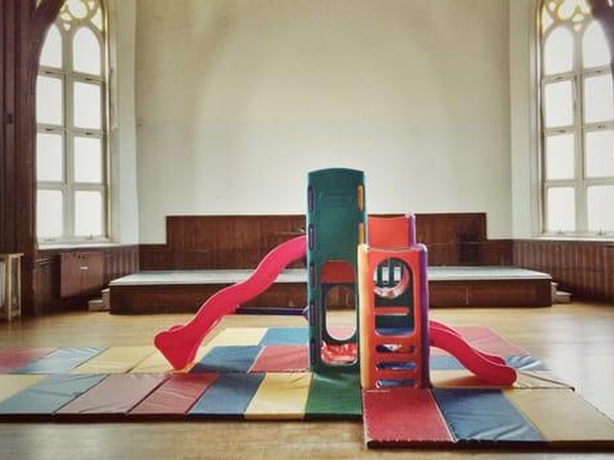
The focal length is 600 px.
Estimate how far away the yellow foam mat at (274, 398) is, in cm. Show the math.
Endpoints: (245, 417), (311, 375)
Physical size ≈ 46.1 cm
Apparent size = √((311 - 245)² + (417 - 375)²) = 78 px
Distance = focal length × physical size / apparent size = 600 × 46.1 / 78 = 354.6 cm
